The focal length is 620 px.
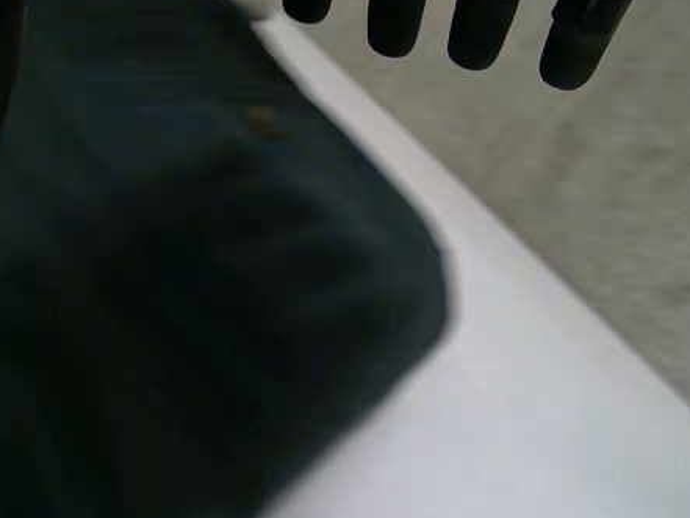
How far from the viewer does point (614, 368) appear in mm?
551

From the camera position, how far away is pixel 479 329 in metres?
0.409

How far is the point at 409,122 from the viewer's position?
0.767 meters

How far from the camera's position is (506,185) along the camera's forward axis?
713 mm

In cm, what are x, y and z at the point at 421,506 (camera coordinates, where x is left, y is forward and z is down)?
(-2.9, 23.7, 9.5)

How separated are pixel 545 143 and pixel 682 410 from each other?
0.974 ft

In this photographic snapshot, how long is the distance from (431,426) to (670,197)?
46.5 cm

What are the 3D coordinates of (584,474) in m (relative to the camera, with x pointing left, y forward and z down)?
(-0.130, 0.347, 0.118)

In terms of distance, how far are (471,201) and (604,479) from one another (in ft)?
1.289

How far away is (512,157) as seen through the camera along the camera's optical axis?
0.707m

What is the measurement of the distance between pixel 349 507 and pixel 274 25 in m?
0.678

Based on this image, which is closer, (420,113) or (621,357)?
(621,357)

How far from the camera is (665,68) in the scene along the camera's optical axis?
0.629 meters

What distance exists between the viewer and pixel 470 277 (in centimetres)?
47.9

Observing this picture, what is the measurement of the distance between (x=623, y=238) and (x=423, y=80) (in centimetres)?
28.8

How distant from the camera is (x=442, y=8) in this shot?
29.15 inches

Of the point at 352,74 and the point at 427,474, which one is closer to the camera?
the point at 427,474

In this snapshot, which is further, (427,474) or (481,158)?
(481,158)

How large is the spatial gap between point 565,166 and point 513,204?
2.58 inches

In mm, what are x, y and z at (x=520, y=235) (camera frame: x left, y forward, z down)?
(-192, 707, -26)

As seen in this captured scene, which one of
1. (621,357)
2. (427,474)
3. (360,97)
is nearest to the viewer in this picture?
(427,474)

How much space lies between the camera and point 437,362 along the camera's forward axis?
33.4 cm

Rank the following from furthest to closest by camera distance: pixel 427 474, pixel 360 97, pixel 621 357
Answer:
1. pixel 360 97
2. pixel 621 357
3. pixel 427 474
